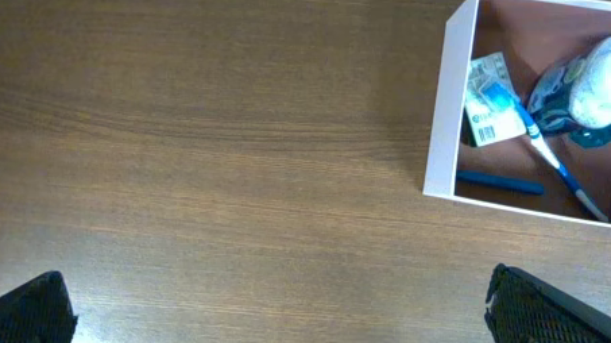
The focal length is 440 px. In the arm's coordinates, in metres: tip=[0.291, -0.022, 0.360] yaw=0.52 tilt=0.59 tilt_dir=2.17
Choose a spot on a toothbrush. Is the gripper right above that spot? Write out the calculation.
Toothbrush: pixel (498, 96)
Going straight down, the gripper lands at: (304, 216)
Offset right in the image ≈ 0.187 m
Offset up in the image ≈ 0.118 m
Image right, in the arm's axes = (cos(yaw), sin(yaw)) = (cos(0.52), sin(0.52)) = (0.868, 0.497)
Image up, in the arm's axes = (-sin(yaw), cos(yaw)) = (-0.497, 0.868)
Move = offset right × image right + offset up × image up = 0.187 × (0.868, 0.497) + 0.118 × (-0.497, 0.868) = (0.104, 0.195) m
New position = tip + move = (0.291, -0.022) + (0.104, 0.195) = (0.395, 0.173) m
Distance to move = √(0.104² + 0.195²) = 0.221 m
Lined up (within 0.02 m)? 0.221 ≥ 0.02, so no
